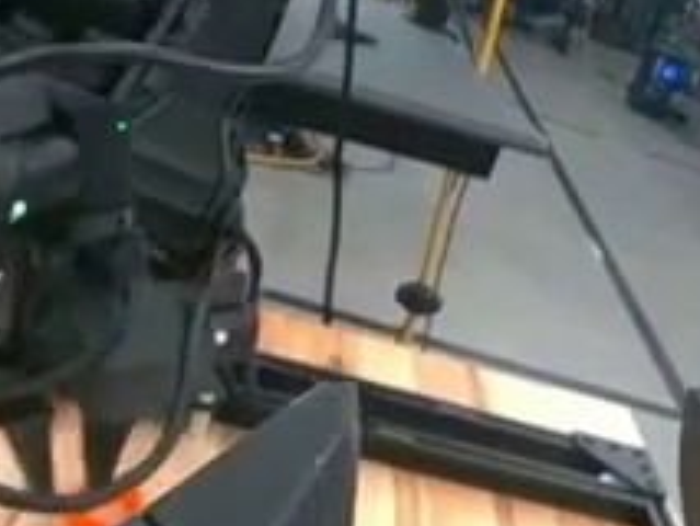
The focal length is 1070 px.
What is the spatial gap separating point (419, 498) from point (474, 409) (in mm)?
111

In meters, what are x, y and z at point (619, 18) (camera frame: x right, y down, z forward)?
(1.429, -1.293, 5.501)

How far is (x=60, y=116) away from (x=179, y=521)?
35.3 centimetres

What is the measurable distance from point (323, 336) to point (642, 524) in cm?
27.7

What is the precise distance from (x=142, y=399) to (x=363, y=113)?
638mm

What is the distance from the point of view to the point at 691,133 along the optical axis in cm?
548.7

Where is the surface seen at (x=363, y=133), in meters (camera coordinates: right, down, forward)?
(0.016, -0.130, 1.065)

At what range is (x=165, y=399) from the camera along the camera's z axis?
1.536 feet

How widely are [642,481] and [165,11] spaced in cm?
49.8

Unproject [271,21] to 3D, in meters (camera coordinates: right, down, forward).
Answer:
(-0.045, -0.142, 0.629)

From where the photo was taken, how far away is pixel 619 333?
338.5 cm

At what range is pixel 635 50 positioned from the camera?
552.2 centimetres

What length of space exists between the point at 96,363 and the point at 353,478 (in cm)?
35.8

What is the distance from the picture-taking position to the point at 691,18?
5.373 m

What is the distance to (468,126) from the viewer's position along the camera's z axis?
107.9cm

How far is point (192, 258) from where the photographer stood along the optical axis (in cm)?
63.5

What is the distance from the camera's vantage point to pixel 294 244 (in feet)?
9.901

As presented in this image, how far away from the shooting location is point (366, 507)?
2.164 ft
